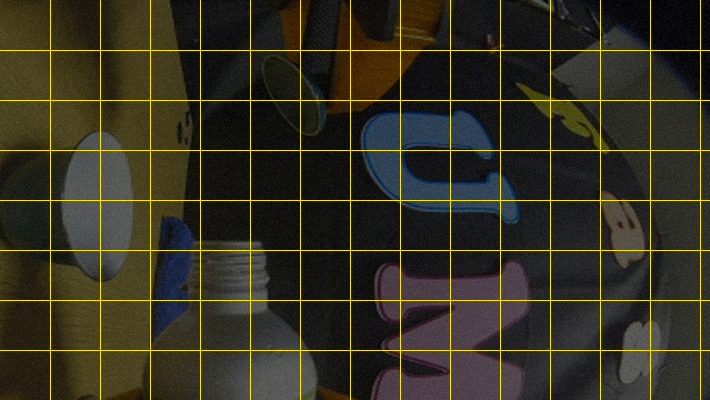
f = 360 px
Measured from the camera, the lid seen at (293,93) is 16.6cm away.
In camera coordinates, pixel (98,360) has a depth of 18.5cm.
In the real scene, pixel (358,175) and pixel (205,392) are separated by 54.0cm, point to point.
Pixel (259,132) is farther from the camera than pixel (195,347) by 53.9cm.
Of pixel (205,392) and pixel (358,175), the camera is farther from pixel (358,175).
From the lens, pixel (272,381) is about 9.2cm away.
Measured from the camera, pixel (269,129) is 63.2cm away.
